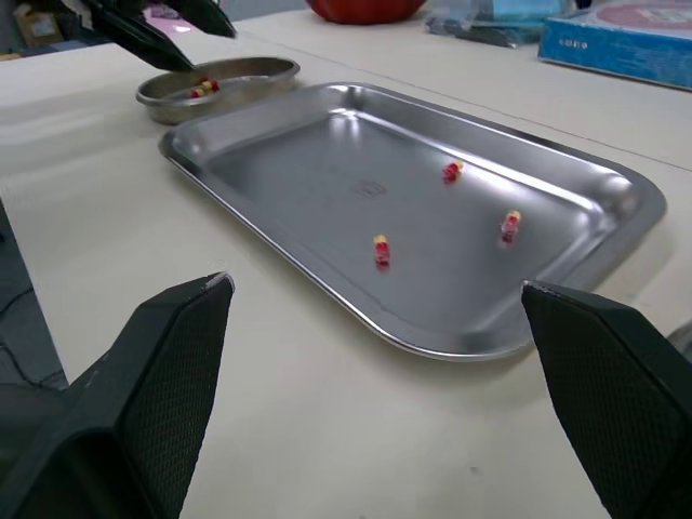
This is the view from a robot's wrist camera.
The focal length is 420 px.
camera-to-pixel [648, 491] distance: 62 millimetres
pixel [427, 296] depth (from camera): 216 millimetres
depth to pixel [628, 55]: 469 millimetres
